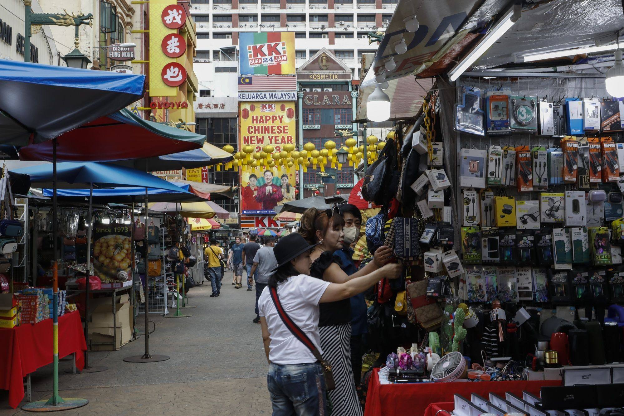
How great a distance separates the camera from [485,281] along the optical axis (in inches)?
202

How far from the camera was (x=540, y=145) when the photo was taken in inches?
211

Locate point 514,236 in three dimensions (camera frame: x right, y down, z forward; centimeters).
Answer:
(170, 24, 517)

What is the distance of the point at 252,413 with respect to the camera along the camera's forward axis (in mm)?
6430

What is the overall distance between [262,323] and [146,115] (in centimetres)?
2646

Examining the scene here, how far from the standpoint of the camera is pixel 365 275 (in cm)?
417

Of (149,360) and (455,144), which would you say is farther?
(149,360)

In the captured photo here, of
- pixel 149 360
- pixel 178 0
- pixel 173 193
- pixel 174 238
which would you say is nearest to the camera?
pixel 149 360

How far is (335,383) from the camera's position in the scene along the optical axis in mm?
4191

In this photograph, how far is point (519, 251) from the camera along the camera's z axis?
5.16 meters

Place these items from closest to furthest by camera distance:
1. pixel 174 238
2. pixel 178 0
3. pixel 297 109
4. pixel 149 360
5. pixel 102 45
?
pixel 149 360
pixel 174 238
pixel 102 45
pixel 178 0
pixel 297 109

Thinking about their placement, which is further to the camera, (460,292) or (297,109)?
(297,109)

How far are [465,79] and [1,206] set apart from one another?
590 cm

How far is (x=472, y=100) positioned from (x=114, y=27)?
66.8 feet

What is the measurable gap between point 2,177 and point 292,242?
518 centimetres

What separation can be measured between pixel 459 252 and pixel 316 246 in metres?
1.24

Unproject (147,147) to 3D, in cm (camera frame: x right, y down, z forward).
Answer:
(-213, -78, 796)

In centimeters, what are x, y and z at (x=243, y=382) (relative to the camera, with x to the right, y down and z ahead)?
(-88, 223, 786)

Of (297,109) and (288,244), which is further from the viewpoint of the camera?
(297,109)

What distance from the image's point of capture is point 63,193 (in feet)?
38.5

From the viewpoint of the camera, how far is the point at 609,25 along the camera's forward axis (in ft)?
14.1

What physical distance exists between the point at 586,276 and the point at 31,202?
933 centimetres

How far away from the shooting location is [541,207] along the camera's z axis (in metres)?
5.25
